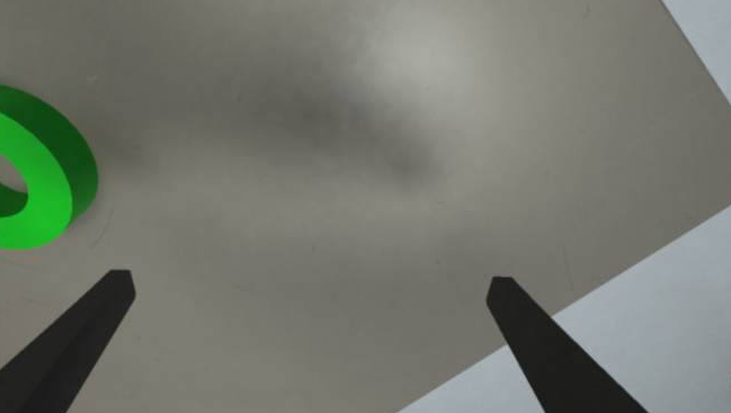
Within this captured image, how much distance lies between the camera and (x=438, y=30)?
13.0 centimetres

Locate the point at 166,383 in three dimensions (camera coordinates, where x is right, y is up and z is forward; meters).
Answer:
(-0.125, -0.109, 0.216)

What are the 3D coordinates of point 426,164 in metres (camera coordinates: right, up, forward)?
(0.024, 0.018, 0.158)

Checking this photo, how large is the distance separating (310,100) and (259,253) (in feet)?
0.259

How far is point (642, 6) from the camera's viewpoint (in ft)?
0.444

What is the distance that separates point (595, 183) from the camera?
0.172m

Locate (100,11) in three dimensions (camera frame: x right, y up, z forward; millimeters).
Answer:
(-91, 67, 112)

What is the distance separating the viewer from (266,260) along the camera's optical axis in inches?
6.89

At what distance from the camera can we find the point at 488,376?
1678mm

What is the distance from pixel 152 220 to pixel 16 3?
9.2cm

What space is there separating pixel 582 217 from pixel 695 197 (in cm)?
4.8

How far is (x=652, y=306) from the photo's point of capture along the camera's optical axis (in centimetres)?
153.2

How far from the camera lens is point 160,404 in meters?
0.227

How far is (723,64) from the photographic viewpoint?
1.054 metres

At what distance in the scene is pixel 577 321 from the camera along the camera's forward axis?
153.8 centimetres
